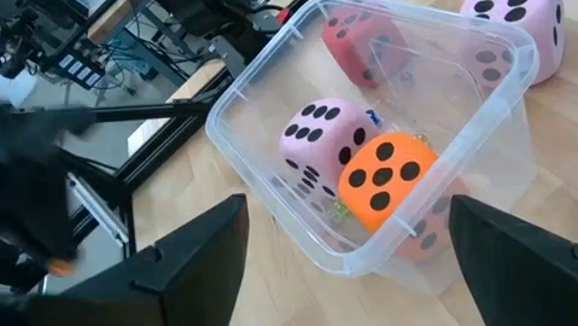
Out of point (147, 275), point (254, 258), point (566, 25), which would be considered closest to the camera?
point (147, 275)

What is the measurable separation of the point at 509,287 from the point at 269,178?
0.813 feet

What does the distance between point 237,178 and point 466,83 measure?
1.167 feet

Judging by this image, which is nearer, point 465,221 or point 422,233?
point 465,221

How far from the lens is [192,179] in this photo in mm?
650

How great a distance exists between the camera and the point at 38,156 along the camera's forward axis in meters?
0.313

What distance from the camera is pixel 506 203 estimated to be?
314 millimetres

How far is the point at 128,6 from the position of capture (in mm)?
1747

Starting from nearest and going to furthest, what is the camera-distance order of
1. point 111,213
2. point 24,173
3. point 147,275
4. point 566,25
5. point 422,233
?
point 147,275
point 422,233
point 24,173
point 566,25
point 111,213

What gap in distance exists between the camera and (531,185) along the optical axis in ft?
1.049

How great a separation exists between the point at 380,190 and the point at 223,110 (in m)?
0.177

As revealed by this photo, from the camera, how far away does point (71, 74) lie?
1933mm

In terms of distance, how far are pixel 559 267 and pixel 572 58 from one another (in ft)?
1.262

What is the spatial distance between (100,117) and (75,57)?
150.7 cm

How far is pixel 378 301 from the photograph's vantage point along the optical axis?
354mm

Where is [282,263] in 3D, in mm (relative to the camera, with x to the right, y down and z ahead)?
(-6, 112, 444)

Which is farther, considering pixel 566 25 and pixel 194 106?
pixel 194 106

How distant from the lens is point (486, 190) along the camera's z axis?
0.284m

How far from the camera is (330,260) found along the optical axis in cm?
22.9

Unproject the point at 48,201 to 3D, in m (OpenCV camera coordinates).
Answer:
(-0.187, 0.029, 0.321)

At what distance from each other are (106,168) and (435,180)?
0.686 metres

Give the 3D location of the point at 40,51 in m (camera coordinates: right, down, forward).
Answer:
(-1.154, -0.522, 1.884)

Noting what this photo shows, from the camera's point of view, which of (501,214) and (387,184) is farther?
(387,184)
